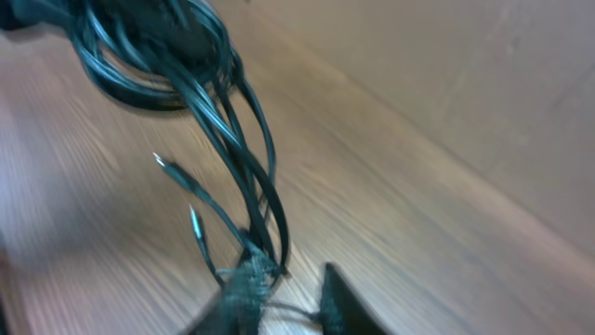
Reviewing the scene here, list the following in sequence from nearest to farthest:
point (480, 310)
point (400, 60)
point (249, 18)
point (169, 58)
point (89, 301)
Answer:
point (169, 58) < point (89, 301) < point (480, 310) < point (400, 60) < point (249, 18)

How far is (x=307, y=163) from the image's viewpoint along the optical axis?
1.892 ft

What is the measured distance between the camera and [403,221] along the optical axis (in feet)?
1.693

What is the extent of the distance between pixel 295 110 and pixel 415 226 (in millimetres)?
338

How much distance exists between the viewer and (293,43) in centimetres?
81.7

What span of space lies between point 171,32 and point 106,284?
0.424 meters

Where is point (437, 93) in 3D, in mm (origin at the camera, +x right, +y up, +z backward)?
(278, 141, -585)

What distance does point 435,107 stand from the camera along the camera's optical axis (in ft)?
1.969

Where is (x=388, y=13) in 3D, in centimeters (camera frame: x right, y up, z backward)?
(18.3, 29.9, -58.7)

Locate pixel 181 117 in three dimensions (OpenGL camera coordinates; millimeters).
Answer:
(-235, 100, -624)

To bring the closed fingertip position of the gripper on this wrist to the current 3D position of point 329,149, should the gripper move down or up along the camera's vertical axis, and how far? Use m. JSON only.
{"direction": "up", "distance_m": 0.068}

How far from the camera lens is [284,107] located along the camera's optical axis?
2.180 ft

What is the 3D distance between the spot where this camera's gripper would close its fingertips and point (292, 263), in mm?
383

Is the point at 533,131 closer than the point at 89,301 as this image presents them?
No

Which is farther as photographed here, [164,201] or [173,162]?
[173,162]

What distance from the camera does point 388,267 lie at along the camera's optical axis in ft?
1.530

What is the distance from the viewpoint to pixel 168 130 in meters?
0.601

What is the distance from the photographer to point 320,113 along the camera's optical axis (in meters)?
0.660

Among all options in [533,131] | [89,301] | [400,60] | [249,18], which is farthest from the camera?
[249,18]

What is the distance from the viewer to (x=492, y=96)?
1.664 feet

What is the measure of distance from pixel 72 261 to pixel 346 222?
1.384ft

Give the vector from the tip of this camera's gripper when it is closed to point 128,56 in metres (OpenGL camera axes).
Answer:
(-0.075, 0.084, -0.040)

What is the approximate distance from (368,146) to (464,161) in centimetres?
19.3

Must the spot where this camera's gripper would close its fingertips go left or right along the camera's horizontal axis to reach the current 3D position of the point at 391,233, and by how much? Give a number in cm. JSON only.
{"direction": "right", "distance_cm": 16.2}

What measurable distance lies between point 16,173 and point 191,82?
0.589m

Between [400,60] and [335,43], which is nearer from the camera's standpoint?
[400,60]

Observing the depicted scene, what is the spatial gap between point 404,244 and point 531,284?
0.654 ft
